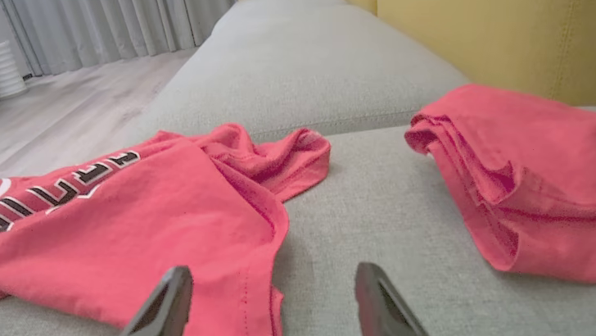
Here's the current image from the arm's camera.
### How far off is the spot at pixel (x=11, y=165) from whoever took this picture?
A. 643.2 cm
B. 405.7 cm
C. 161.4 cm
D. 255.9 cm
C. 161.4 cm

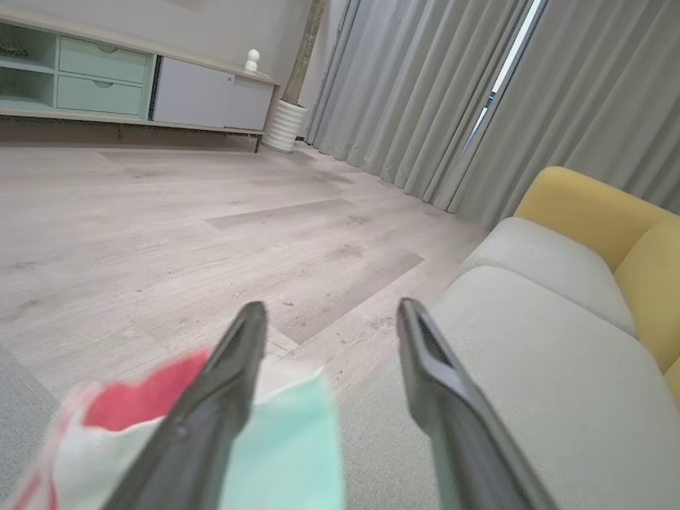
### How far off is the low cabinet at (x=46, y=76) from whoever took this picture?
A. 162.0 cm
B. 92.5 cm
A. 162.0 cm

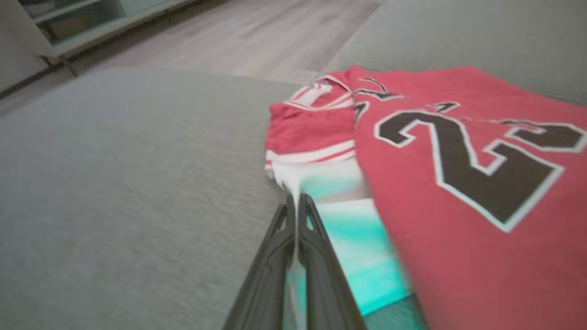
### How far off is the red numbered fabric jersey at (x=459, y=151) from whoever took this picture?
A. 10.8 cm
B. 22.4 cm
A. 10.8 cm

